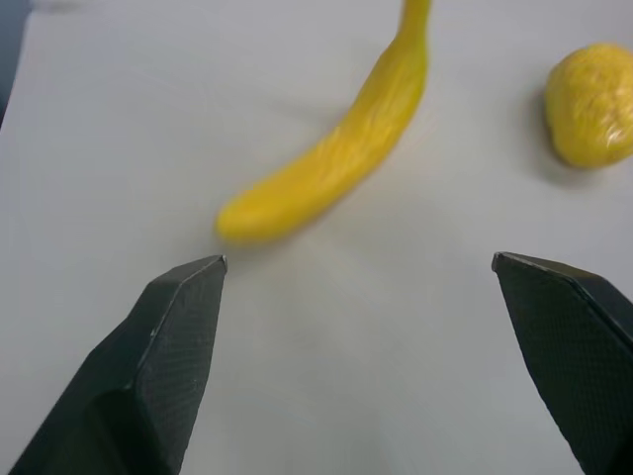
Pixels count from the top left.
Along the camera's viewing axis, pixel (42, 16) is 298 mm out.
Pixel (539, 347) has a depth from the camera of 81 mm.
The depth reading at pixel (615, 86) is 213 mm.
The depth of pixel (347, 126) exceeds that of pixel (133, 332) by 140 mm.
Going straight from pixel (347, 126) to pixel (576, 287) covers 152 mm.
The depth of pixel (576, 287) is 70 mm.
